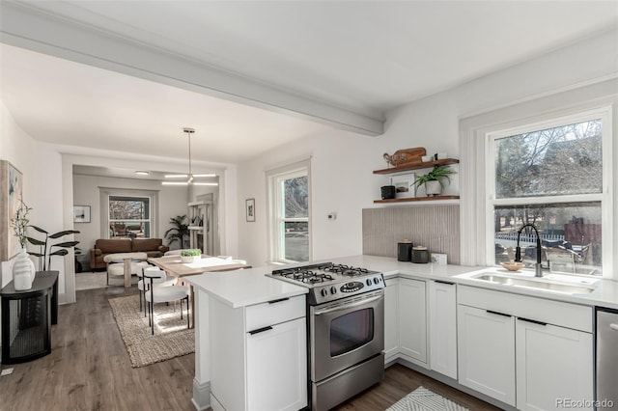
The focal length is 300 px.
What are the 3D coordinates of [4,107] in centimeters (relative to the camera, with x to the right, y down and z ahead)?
(-305, -98, 302)

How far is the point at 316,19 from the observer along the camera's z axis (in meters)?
1.76

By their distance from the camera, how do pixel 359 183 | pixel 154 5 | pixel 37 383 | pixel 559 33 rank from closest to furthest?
pixel 154 5 → pixel 559 33 → pixel 37 383 → pixel 359 183

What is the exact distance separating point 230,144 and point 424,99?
295 cm

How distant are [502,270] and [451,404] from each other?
110 centimetres

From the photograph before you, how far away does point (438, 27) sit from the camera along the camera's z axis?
1.86 meters

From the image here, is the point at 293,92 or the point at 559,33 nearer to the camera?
the point at 559,33

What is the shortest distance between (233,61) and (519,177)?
2.46m

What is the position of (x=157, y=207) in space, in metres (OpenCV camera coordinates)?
(-4.62, 0.07, 9.22)

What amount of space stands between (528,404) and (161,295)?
3524 mm

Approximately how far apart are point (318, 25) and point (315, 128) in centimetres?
226

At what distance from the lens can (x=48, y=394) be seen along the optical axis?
232 cm

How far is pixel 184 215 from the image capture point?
9656mm

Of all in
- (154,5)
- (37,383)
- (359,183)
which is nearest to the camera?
(154,5)

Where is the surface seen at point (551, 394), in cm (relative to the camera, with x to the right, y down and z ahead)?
(144, 112, 179)

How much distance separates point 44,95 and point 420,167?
3589 mm

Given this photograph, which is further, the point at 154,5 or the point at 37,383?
the point at 37,383

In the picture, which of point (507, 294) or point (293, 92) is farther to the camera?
point (293, 92)

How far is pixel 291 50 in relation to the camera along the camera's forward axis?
82.5 inches

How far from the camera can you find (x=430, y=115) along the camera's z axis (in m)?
2.97

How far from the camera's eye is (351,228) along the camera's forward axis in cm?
380

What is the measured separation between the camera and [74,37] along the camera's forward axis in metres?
1.68

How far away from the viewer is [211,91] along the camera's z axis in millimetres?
2223
